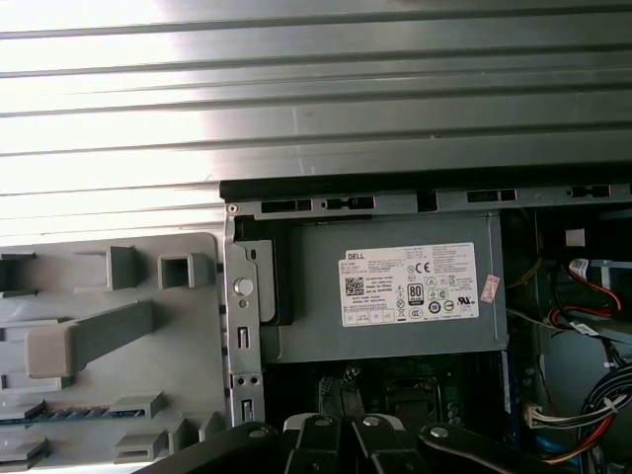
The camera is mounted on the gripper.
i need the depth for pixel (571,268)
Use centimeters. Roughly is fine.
31 cm
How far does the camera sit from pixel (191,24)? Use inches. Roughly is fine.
15 in
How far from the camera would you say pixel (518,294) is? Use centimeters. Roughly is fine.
37 cm
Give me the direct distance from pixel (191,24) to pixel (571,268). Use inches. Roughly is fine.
16 in
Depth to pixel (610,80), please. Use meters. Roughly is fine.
0.38 m
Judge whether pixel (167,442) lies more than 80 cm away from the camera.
no
